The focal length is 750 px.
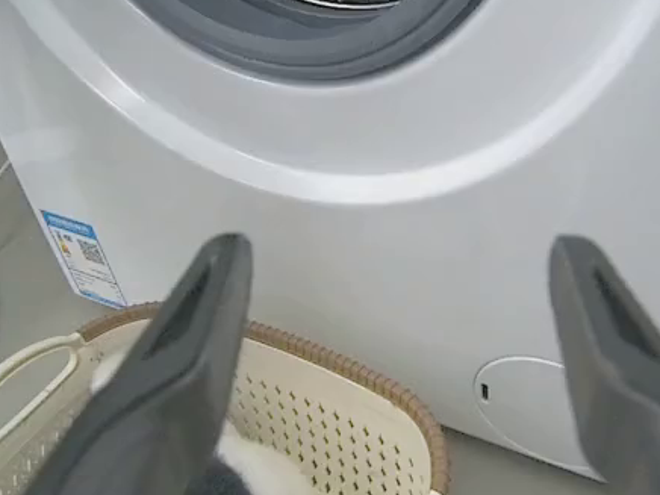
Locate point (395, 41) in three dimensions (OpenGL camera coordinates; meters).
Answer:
(0.037, 0.115, -0.409)

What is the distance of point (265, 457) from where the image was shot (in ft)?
1.606

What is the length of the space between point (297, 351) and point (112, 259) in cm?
25.3

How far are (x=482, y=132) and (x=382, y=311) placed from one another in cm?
17.0

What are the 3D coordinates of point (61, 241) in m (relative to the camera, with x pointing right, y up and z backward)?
(-0.253, 0.007, -0.722)

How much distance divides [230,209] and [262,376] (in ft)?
0.402

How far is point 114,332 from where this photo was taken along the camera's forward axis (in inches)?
22.01

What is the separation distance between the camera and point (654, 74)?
0.325 m

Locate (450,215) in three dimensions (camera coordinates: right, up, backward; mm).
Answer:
(72, 20, -441)

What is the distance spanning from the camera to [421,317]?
513 millimetres

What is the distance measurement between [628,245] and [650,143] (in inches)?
2.58

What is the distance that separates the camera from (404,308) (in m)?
0.517

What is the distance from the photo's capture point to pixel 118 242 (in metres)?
0.665

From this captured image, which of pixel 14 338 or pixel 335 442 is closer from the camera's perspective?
pixel 335 442

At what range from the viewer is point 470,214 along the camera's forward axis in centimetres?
43.3

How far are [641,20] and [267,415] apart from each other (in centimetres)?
38.6

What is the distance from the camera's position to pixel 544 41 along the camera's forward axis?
363 millimetres

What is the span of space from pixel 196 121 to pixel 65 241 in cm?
24.8

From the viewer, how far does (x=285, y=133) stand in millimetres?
498
